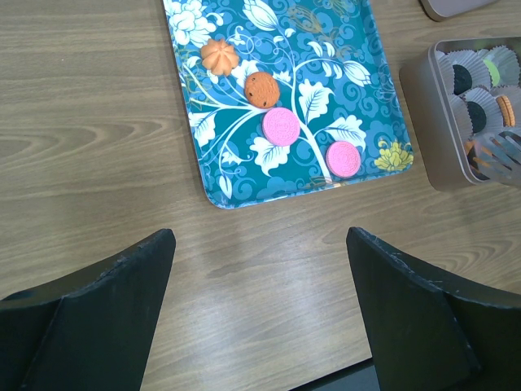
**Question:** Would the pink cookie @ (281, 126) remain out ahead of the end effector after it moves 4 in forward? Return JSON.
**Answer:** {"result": true}

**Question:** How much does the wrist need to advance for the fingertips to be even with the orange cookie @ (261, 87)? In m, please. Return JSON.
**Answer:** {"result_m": 0.243}

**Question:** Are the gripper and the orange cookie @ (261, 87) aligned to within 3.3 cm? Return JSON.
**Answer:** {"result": false}

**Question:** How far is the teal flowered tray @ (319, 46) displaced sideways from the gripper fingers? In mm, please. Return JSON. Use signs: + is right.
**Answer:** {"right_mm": 73}

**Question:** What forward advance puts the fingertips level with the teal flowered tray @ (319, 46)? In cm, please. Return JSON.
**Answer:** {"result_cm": 31.5}

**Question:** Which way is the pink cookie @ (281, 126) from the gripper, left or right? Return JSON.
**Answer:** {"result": "right"}

